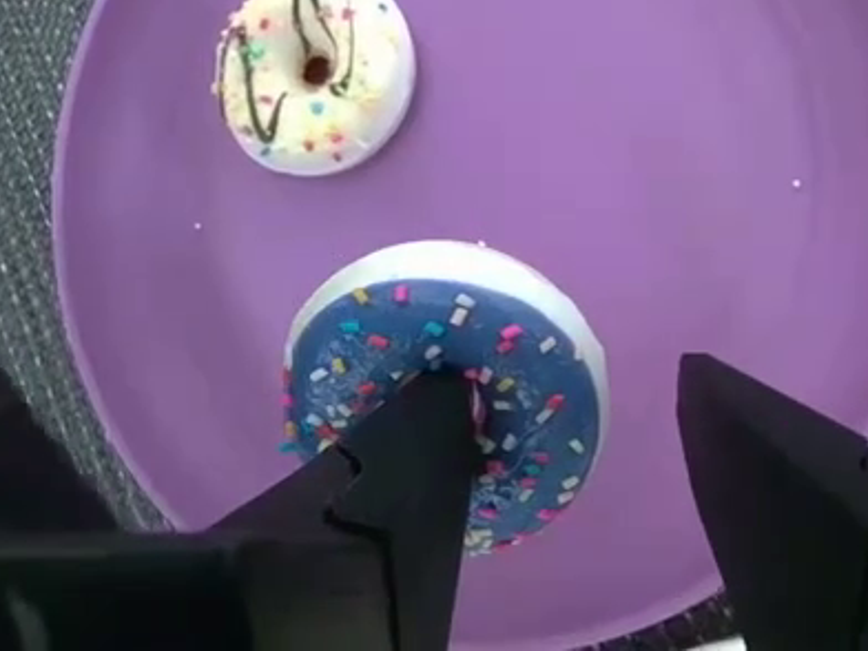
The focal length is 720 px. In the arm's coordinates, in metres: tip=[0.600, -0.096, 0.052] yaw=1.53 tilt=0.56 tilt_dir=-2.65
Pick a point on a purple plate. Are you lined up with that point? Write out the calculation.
Purple plate: pixel (685, 129)
Where the gripper would land: (575, 379)
Error right in the picture ~ 0.015 m
Error up in the picture ~ 0.050 m
Picture right, in the arm's axes = (cos(yaw), sin(yaw)) = (cos(1.53), sin(1.53)) = (0.041, 0.999)
Picture up, in the arm's axes = (-sin(yaw), cos(yaw)) = (-0.999, 0.041)
Move = error right * picture right + error up * picture up = 0.015 * (0.041, 0.999) + 0.050 * (-0.999, 0.041) = (-0.049, 0.017) m
New position = tip + move = (0.600, -0.096) + (-0.049, 0.017) = (0.551, -0.079) m
Length of the move = sqrt((-0.049)**2 + 0.017**2) = 0.052 m
Lined up (within 0.02 m)? 0.052 >= 0.02, so no
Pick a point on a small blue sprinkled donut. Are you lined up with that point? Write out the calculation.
Small blue sprinkled donut: pixel (439, 306)
Where the gripper would land: (575, 379)
Error right in the picture ~ -0.011 m
Error up in the picture ~ 0.010 m
Picture right, in the arm's axes = (cos(yaw), sin(yaw)) = (cos(1.53), sin(1.53)) = (0.041, 0.999)
Picture up, in the arm's axes = (-sin(yaw), cos(yaw)) = (-0.999, 0.041)
Move = error right * picture right + error up * picture up = -0.011 * (0.041, 0.999) + 0.010 * (-0.999, 0.041) = (-0.010, -0.011) m
New position = tip + move = (0.600, -0.096) + (-0.010, -0.011) = (0.590, -0.107) m
Length of the move = sqrt((-0.010)**2 + (-0.011)**2) = 0.015 m
Lined up (within 0.02 m)? 0.015 < 0.02, so yes
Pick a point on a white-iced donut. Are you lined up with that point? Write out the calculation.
White-iced donut: pixel (315, 56)
Where the gripper would land: (575, 379)
Error right in the picture ~ -0.065 m
Error up in the picture ~ 0.069 m
Picture right, in the arm's axes = (cos(yaw), sin(yaw)) = (cos(1.53), sin(1.53)) = (0.041, 0.999)
Picture up, in the arm's axes = (-sin(yaw), cos(yaw)) = (-0.999, 0.041)
Move = error right * picture right + error up * picture up = -0.065 * (0.041, 0.999) + 0.069 * (-0.999, 0.041) = (-0.072, -0.062) m
New position = tip + move = (0.600, -0.096) + (-0.072, -0.062) = (0.528, -0.158) m
Length of the move = sqrt((-0.072)**2 + (-0.062)**2) = 0.095 m
Lined up (within 0.02 m)? 0.095 >= 0.02, so no
